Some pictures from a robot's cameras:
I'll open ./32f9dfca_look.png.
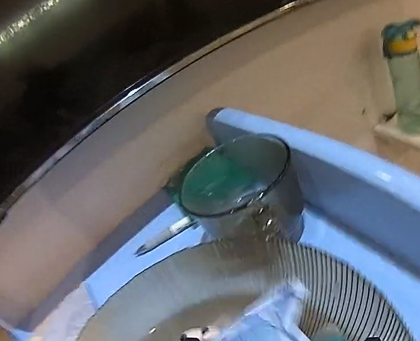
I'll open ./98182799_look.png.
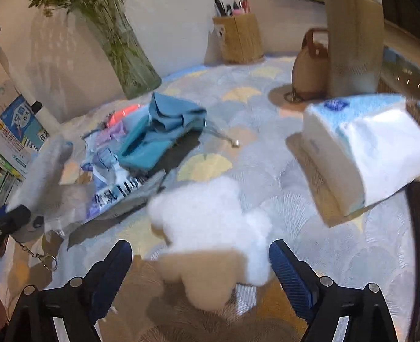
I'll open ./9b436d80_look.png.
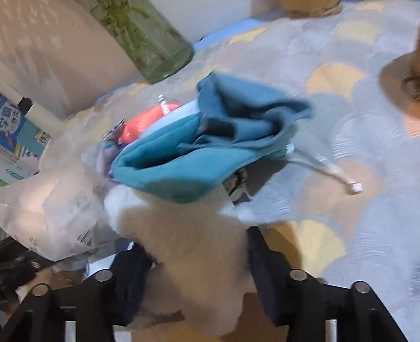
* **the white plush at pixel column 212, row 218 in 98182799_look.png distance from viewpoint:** 139 mm
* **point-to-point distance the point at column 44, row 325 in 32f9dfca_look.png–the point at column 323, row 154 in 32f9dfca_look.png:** 411 mm
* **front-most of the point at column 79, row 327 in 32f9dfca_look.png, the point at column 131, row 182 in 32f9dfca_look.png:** the point at column 79, row 327 in 32f9dfca_look.png
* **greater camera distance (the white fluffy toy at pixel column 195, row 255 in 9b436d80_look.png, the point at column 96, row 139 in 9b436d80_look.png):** the point at column 96, row 139 in 9b436d80_look.png
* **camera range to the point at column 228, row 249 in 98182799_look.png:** 122 mm
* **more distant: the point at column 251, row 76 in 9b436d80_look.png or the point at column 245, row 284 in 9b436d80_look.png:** the point at column 251, row 76 in 9b436d80_look.png
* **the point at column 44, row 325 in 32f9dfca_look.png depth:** 416 mm
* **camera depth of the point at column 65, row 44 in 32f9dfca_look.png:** 326 mm
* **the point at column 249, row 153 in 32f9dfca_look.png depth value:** 388 mm
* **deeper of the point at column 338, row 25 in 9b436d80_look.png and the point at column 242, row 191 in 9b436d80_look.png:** the point at column 338, row 25 in 9b436d80_look.png
